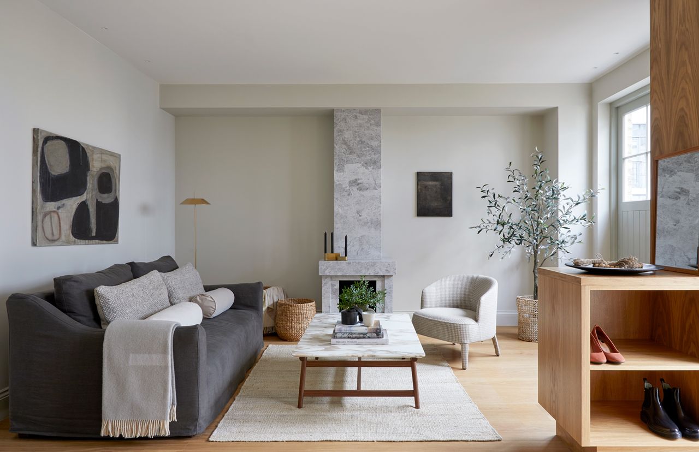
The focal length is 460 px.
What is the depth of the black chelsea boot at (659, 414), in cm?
218.2
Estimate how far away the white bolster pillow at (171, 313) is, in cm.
298.4
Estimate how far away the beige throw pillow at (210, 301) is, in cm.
366.5
